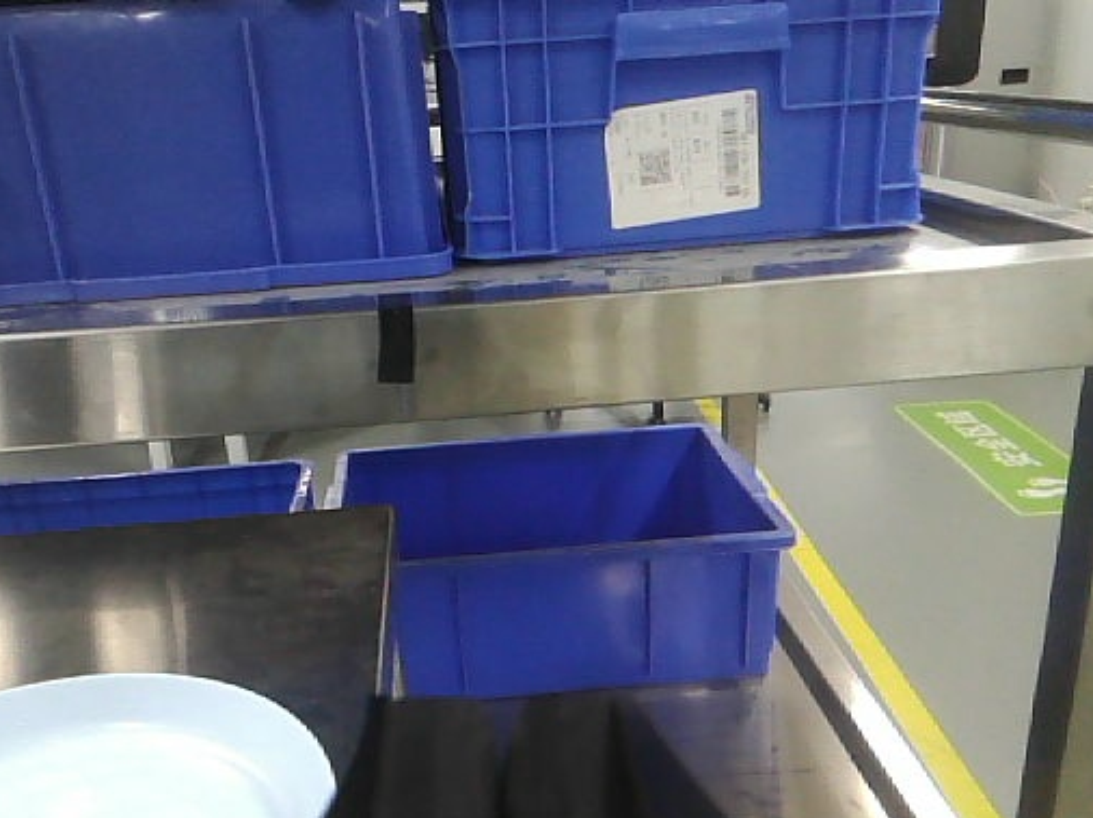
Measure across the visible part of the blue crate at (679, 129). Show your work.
Physical span ~ 30.4 cm
Edges: (443, 129), (916, 129)
Span in the image = 916 - 443 = 473 px
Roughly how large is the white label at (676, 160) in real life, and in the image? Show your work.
Physical span ~ 9.6 cm
Edges: (608, 170), (756, 149)
Span in the image = sqrt((756 - 608)**2 + (170 - 149)**2) = 149 px
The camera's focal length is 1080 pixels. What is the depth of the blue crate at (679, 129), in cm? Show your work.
Depth = focal length * physical span / span in the image = 1080 * 30.4 / 473 = 69.4 cm
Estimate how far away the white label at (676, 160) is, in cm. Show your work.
Depth = focal length * physical span / span in the image = 1080 * 9.6 / 149 = 69.6 cm
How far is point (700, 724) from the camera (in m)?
1.067
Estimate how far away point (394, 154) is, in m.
0.683
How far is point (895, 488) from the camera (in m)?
2.637
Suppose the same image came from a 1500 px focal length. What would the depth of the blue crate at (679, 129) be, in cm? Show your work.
Depth = focal length * physical span / span in the image = 1500 * 30.4 / 473 = 96.4 cm
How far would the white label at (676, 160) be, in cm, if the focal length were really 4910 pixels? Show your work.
Depth = focal length * physical span / span in the image = 4910 * 9.6 / 149 = 316.3 cm
